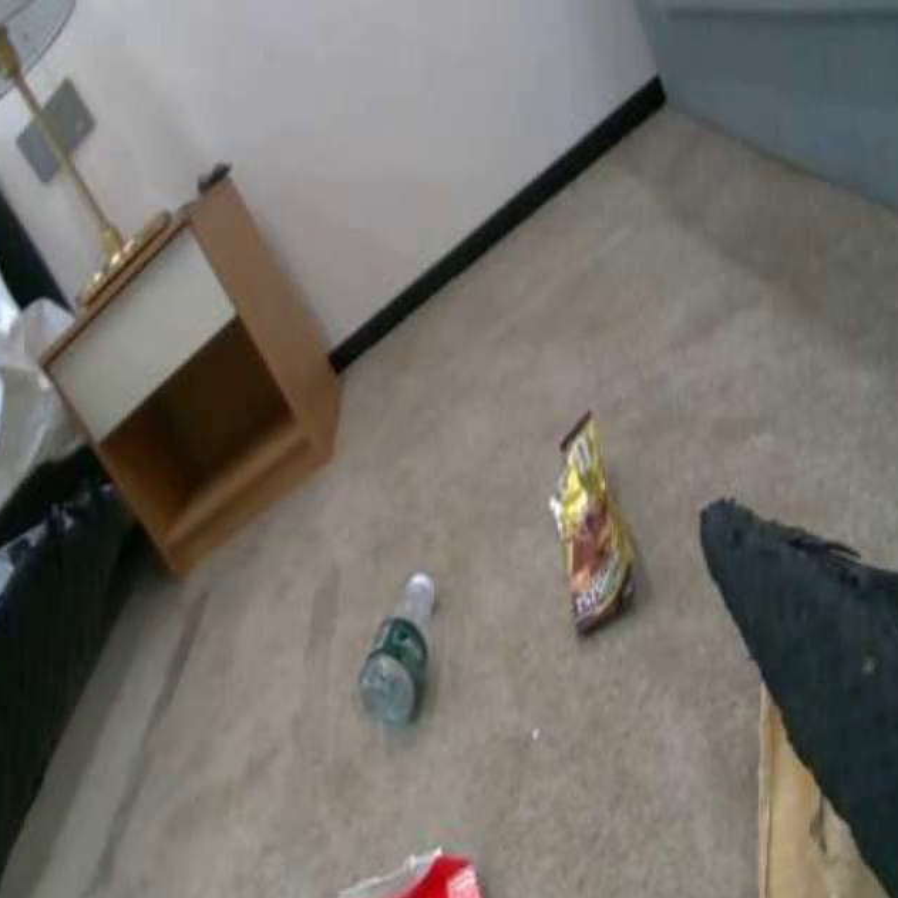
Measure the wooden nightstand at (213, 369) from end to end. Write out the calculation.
Actual size ≈ 51.1 cm
Endpoints: (94, 446), (305, 310)
Size in the image = √((305 - 94)² + (446 - 310)²) = 251 px
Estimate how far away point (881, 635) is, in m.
0.085
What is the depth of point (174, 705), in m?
1.128
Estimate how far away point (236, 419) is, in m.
1.691
